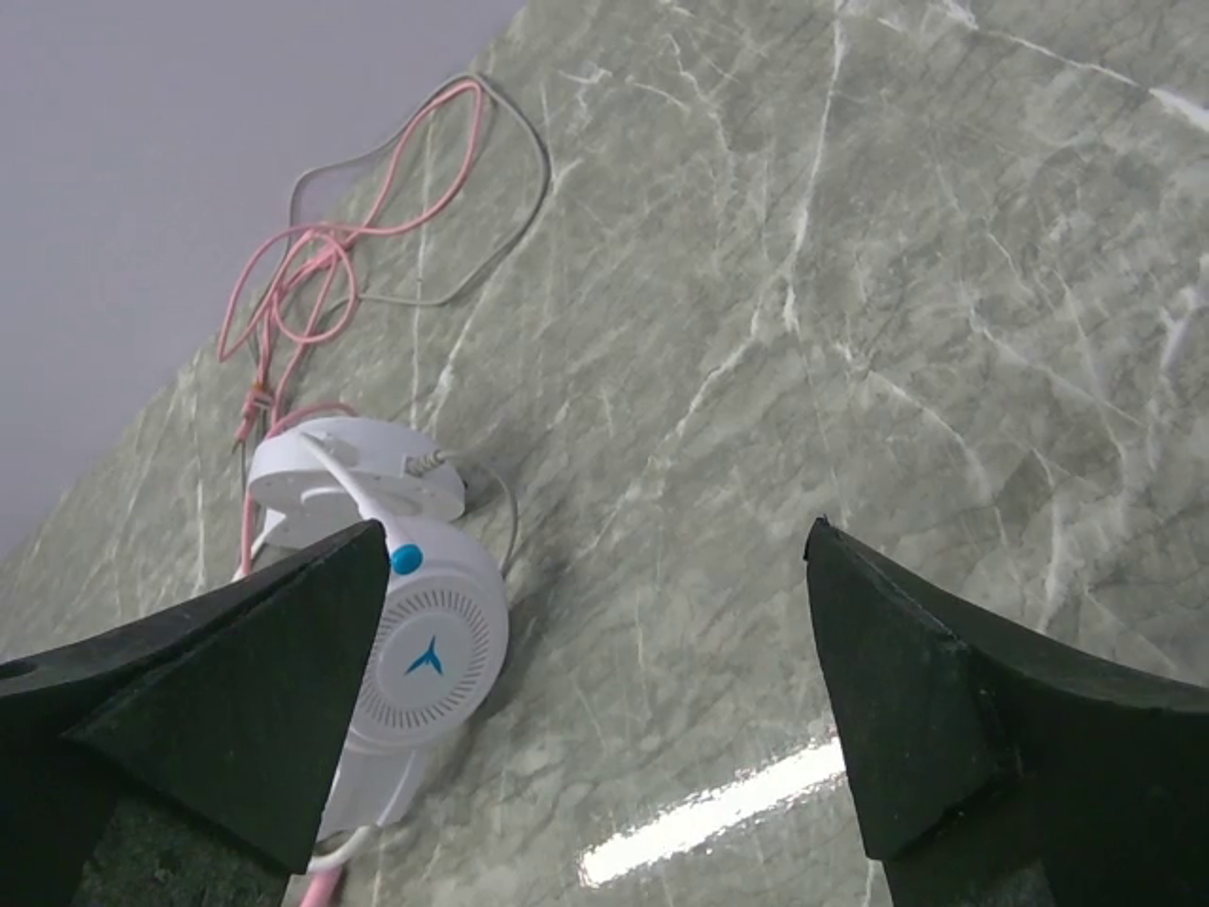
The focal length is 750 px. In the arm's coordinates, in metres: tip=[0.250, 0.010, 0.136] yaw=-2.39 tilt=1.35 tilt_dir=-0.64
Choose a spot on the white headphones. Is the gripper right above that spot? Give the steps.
White headphones: pixel (329, 473)
Going straight down, the gripper lands at: (850, 635)
Error right in the image ≈ -0.186 m
Error up in the image ≈ 0.074 m
Image right, in the arm's axes = (cos(yaw), sin(yaw)) = (cos(-2.39), sin(-2.39)) = (-0.731, -0.683)
Image up, in the arm's axes = (-sin(yaw), cos(yaw)) = (0.683, -0.731)
Move = error right * image right + error up * image up = -0.186 * (-0.731, -0.683) + 0.074 * (0.683, -0.731) = (0.187, 0.073) m
Target = tip + move = (0.250, 0.010) + (0.187, 0.073) = (0.437, 0.083) m
Distance to move = sqrt(0.187^2 + 0.073^2) = 0.201 m
Lined up (within 0.02 m)? 0.201 >= 0.02, so no
